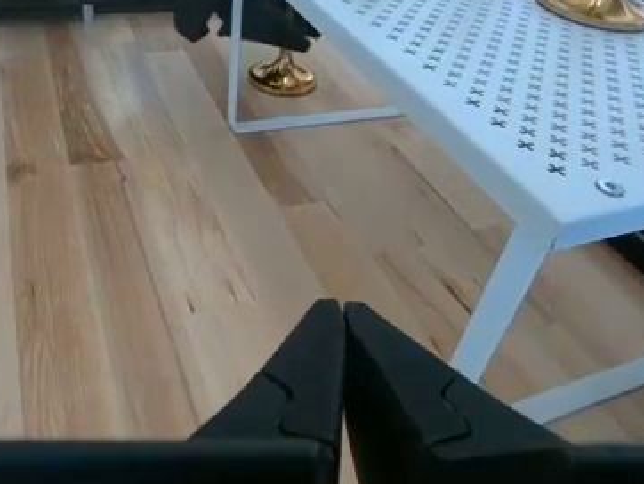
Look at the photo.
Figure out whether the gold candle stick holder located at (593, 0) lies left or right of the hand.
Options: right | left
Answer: right
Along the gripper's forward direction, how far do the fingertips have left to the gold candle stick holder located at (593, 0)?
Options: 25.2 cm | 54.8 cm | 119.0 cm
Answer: 25.2 cm
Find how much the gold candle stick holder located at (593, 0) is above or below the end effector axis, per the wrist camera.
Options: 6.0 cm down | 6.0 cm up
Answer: 6.0 cm up
